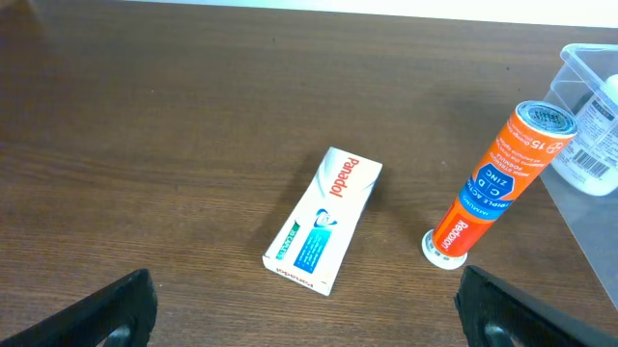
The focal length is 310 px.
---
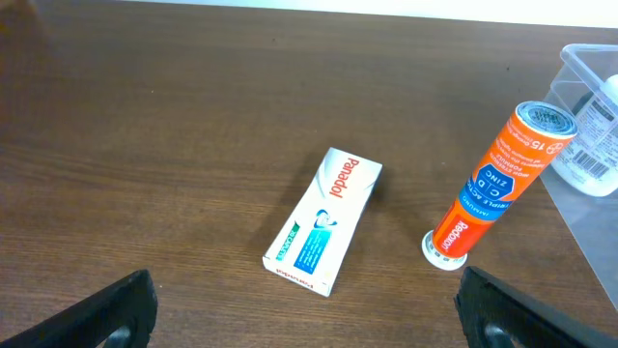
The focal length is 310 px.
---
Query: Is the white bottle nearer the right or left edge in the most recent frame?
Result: right
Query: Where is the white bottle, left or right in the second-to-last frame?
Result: right
